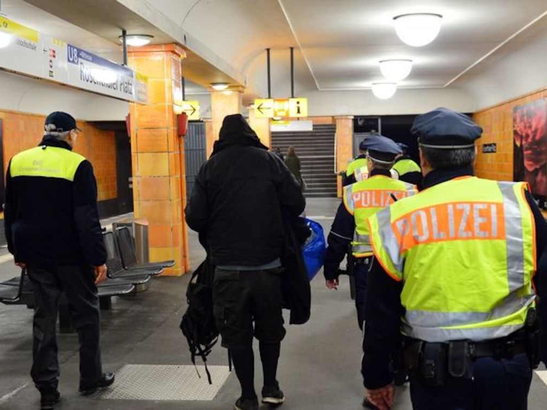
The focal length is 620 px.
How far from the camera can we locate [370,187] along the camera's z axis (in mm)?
3791

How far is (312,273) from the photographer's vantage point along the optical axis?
4203mm

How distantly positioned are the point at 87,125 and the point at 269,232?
13897 millimetres

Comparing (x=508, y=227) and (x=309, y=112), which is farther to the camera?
(x=309, y=112)

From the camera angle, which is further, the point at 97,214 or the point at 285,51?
the point at 285,51

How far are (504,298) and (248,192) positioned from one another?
1.66 metres

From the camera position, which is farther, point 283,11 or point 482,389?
point 283,11

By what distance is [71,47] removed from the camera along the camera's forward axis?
5144 millimetres

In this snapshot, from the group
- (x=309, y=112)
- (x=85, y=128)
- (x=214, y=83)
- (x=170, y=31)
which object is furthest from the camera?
(x=309, y=112)

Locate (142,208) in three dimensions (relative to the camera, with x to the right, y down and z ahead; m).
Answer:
(-1.62, 0.04, 7.70)

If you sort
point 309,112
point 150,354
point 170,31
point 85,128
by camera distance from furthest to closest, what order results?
point 309,112
point 85,128
point 170,31
point 150,354

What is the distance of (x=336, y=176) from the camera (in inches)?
863

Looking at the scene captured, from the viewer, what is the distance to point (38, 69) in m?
4.59

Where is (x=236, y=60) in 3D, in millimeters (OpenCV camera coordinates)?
(-645, -2546, 10945)

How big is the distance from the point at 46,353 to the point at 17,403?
1.44 feet

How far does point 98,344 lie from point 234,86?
8.53 m

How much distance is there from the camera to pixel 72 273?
3662 millimetres

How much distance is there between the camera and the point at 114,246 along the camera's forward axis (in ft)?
20.4

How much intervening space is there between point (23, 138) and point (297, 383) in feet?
33.9

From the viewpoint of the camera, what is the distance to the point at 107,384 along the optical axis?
4000 millimetres

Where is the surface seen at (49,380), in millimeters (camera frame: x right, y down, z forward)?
(-1317, 1030, 3662)

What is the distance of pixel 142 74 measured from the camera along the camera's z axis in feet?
23.3

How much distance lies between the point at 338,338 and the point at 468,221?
3257 millimetres
